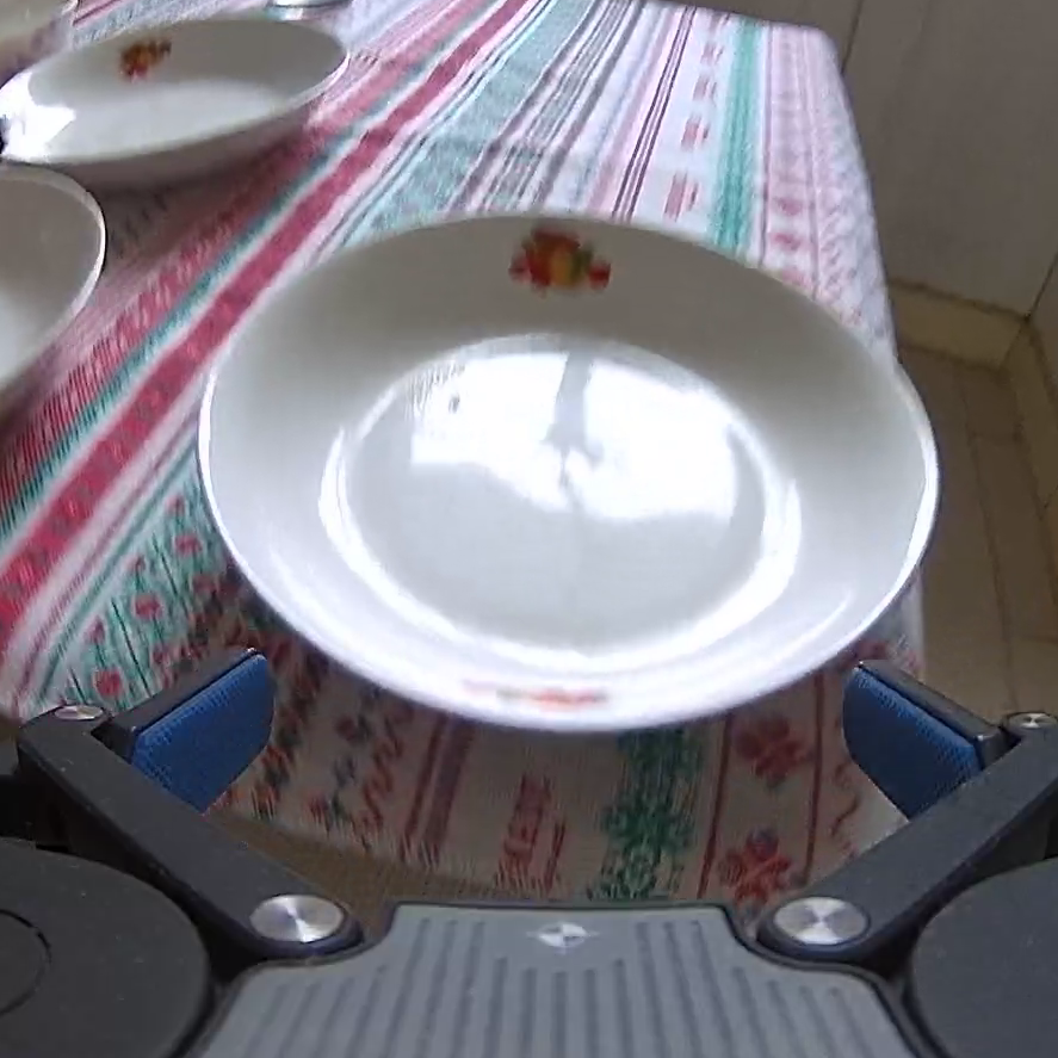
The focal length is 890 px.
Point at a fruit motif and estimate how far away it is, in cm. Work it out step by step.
Pixel: (562, 261)
Edges: (522, 246), (604, 287)
Span in pixels = √((604 − 522)² + (287 − 246)²) = 92 px
True span ≈ 3.0 cm
Distance from the camera = focal length × true span ÷ span in pixels = 890 × 3.0 ÷ 92 = 29.0 cm
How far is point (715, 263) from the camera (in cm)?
27.5
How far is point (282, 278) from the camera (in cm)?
30.2
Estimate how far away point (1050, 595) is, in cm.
96.7
